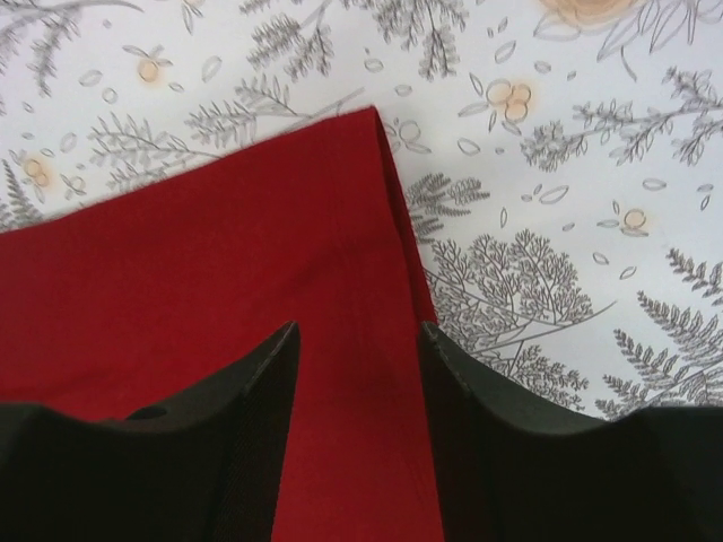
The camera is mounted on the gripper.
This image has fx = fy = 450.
The range from the camera to the point at (x=606, y=223) is 17.4 cm.
distance from the point at (x=552, y=49) to the point at (x=606, y=223) is roughly 6.9 cm
The distance between the lens and the point at (x=477, y=253) is 18.5 cm.
By my estimate, the point at (x=336, y=43) is 17.5 cm from the camera.
By my estimate, the point at (x=625, y=200) is 17.1 cm from the camera.
The z-distance from the camera to the point at (x=478, y=306) is 19.1 cm.
